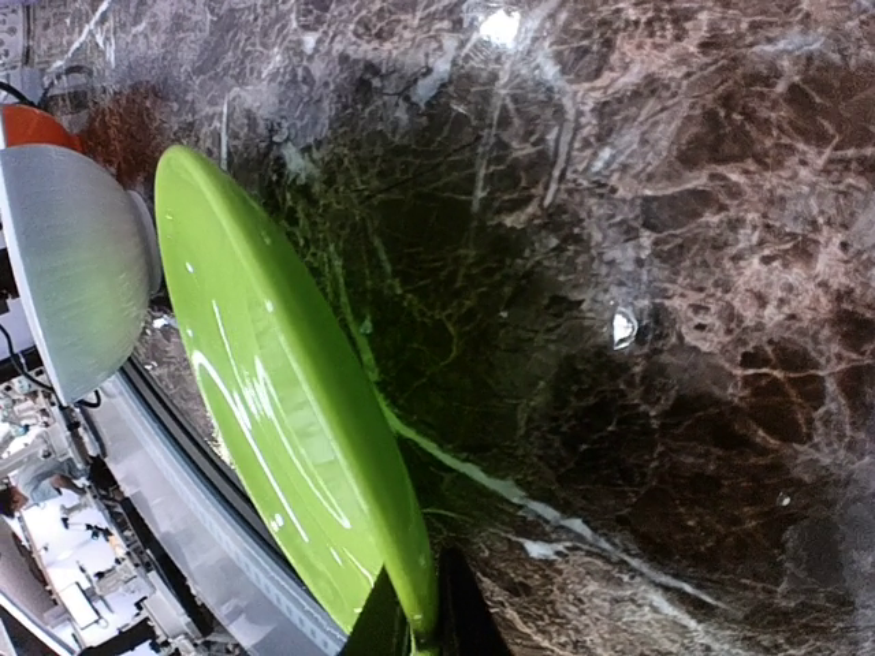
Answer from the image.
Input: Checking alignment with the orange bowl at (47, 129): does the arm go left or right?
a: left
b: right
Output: a: left
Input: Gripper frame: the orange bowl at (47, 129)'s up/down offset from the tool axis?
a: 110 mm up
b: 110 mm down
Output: a: 110 mm up
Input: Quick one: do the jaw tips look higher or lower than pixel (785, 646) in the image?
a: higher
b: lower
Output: a: higher
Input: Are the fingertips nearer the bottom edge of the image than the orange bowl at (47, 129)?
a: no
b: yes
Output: b: yes
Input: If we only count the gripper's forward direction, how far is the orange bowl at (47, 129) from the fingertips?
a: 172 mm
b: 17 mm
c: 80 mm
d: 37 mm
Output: a: 172 mm
